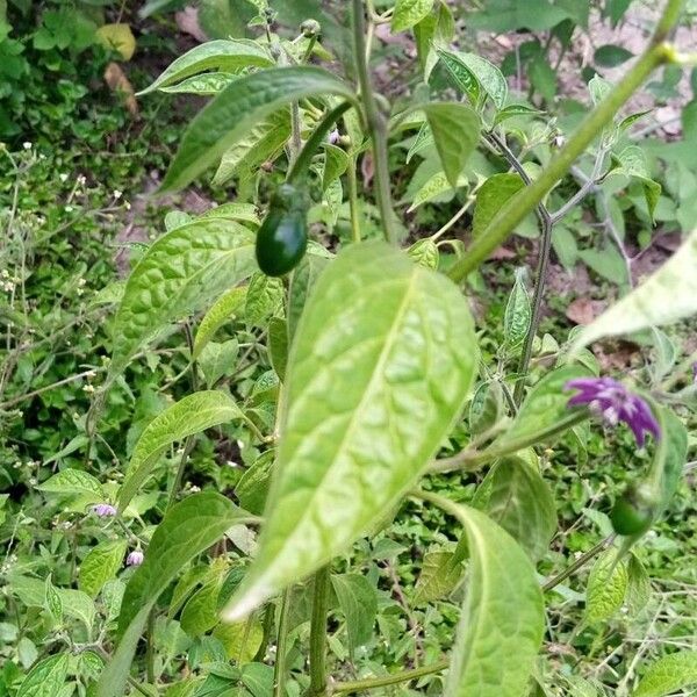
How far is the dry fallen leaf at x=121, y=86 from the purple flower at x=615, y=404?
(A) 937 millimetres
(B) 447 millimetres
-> A
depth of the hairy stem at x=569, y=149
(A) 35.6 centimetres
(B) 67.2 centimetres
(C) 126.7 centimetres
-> A
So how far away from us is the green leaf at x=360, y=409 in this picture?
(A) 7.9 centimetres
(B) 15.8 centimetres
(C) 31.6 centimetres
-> C
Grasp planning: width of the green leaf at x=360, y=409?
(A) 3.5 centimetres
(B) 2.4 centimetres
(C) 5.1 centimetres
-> A
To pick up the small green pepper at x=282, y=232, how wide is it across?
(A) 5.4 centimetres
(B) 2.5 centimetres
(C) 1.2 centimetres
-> C
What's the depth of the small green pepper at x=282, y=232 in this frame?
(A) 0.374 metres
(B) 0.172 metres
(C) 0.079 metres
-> A
